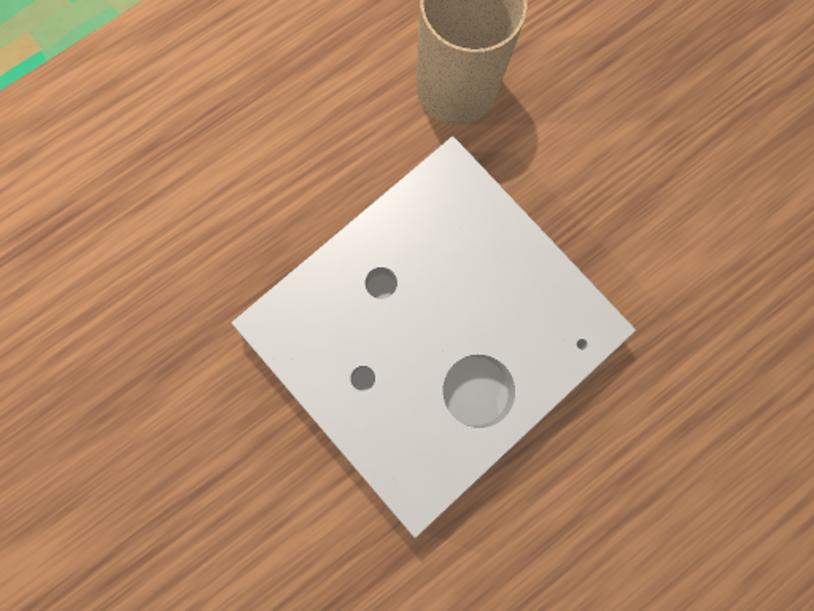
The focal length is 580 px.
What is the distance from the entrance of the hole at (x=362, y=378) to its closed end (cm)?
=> 1.8
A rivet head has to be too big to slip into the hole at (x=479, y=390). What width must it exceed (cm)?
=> 3.9
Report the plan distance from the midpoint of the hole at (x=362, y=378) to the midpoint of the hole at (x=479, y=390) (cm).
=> 6.3
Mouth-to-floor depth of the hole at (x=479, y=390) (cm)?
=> 1.9
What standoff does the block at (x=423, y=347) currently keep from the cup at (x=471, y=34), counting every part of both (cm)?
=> 1.7
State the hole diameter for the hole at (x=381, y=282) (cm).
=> 1.8
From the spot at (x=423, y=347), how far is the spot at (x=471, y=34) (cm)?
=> 19.0
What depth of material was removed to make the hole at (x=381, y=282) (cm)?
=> 2.0
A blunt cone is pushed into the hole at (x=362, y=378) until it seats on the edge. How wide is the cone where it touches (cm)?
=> 1.3
